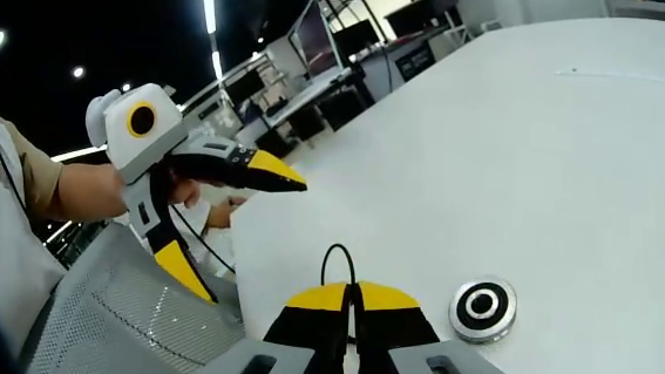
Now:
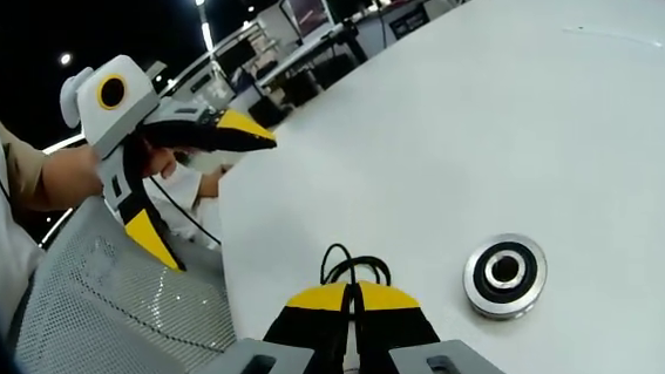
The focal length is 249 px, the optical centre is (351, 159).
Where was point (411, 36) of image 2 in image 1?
[415, 80]
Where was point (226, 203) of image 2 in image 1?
[241, 235]
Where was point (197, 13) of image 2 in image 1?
[208, 41]
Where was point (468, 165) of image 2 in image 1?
[460, 215]
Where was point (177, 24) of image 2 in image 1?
[188, 51]
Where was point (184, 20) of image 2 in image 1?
[195, 48]
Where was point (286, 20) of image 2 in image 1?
[294, 53]
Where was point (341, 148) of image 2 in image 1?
[349, 194]
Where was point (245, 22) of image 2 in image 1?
[254, 53]
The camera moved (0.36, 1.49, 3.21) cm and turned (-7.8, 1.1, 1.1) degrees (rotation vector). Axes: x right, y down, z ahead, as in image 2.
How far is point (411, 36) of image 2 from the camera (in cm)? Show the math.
Match in image 1: (415, 80)
Lens distortion: too large to triangulate
Depth by eye ~ 59.9 cm
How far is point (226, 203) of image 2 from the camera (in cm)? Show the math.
Match in image 1: (241, 235)
Lens distortion: too large to triangulate
Depth by eye ~ 36.5 cm
